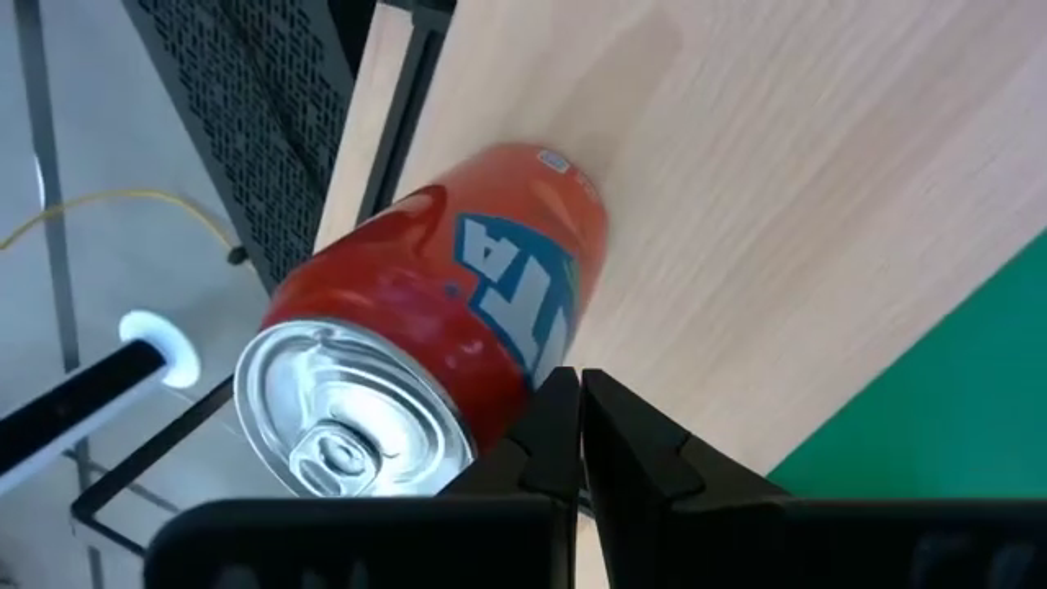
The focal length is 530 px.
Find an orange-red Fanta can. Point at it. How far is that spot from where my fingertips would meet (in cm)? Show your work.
Where the fingertips would meet: at (577, 392), depth: about 11.0 cm
Orange-red Fanta can: at (429, 347), depth: about 10.3 cm
Forward = object depth - fingertip depth = 10.3 - 11.0 = -0.7 cm
Right of the fingertips: about -2.9 cm
Down from the fingertips: about -1.0 cm
Distance = sqrt(forward^2 + right^2 + down^2) = sqrt((-0.7)^2 + (-2.9)^2 + (-1.0)^2) = 3.1 cm
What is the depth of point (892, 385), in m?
0.193
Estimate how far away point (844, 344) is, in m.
0.182
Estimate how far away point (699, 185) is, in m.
0.172
